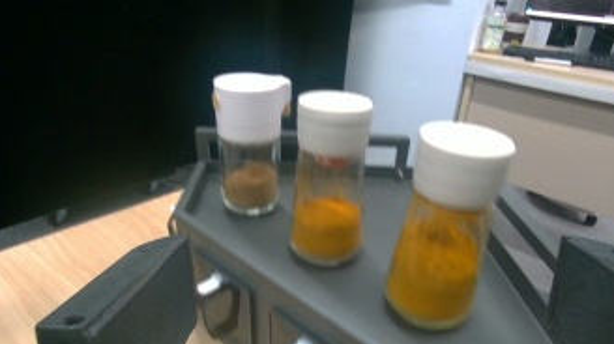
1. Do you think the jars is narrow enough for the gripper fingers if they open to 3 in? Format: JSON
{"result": true}
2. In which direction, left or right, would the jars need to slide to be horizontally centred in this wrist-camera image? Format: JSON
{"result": "left"}
